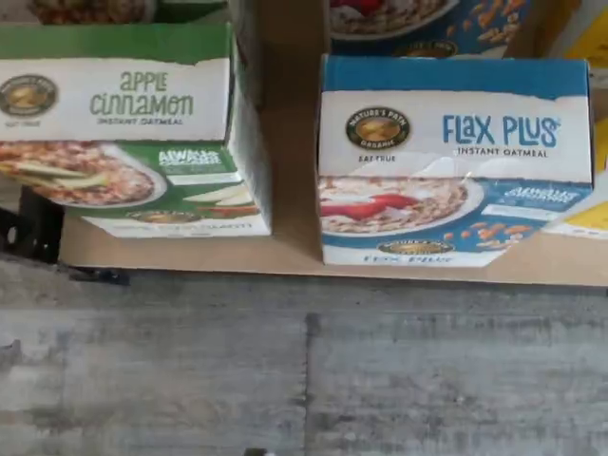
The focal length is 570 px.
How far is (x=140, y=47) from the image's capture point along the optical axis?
27.8cm

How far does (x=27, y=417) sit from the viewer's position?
20.83 inches

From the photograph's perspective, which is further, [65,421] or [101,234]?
[65,421]

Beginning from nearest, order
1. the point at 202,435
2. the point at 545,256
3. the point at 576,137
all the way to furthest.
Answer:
1. the point at 576,137
2. the point at 545,256
3. the point at 202,435

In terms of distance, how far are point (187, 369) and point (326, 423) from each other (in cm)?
13.6

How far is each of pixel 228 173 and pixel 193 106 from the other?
4.2 centimetres

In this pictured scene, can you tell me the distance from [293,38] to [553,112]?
0.943ft

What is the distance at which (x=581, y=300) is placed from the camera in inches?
20.43

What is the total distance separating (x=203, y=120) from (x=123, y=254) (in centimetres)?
23.2

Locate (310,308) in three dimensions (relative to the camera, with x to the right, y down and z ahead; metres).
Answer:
(-0.002, 0.065, 0.531)

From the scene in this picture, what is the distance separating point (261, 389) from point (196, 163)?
0.296m

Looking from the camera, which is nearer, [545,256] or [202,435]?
[545,256]

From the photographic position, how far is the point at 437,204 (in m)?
0.295

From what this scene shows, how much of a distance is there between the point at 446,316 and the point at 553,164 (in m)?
0.287

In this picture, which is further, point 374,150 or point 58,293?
point 58,293

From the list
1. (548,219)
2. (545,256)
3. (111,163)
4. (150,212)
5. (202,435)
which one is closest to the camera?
(111,163)

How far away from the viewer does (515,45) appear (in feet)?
1.603

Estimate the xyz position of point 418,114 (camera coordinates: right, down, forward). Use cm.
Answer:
(4.9, -5.7, 26.2)

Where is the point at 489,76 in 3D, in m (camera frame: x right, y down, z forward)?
(0.082, -0.075, 0.266)

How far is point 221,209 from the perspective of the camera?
0.366 metres

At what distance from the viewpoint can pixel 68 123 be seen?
0.885 ft

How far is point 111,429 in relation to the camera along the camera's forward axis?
523mm

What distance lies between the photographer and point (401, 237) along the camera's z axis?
13.88 inches
